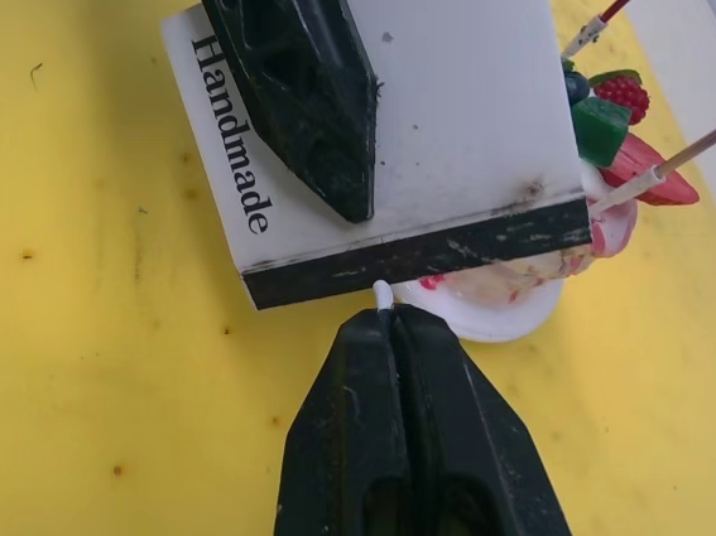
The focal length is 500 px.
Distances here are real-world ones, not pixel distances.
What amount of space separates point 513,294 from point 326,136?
0.406 feet

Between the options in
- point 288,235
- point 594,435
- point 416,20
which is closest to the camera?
point 416,20

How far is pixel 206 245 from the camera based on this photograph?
0.168 metres

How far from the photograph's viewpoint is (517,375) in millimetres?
222

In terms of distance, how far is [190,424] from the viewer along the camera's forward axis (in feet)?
0.483

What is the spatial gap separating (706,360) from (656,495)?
0.361 feet

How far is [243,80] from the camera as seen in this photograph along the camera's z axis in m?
0.105

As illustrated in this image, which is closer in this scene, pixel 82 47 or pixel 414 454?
pixel 414 454

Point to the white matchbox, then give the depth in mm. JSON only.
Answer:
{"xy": [383, 122], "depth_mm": 107}

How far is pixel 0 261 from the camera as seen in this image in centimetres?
13.7

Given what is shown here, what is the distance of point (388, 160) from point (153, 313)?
0.300 feet

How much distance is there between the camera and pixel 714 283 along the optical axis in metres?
0.343

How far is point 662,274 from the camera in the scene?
31.2 cm

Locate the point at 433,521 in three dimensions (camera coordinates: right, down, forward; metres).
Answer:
(0.010, 0.032, 0.062)

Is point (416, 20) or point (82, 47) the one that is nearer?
point (416, 20)

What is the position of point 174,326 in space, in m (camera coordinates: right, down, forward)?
(-0.058, 0.018, 0.154)

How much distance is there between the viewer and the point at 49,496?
125 mm

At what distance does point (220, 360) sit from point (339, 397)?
0.098 meters
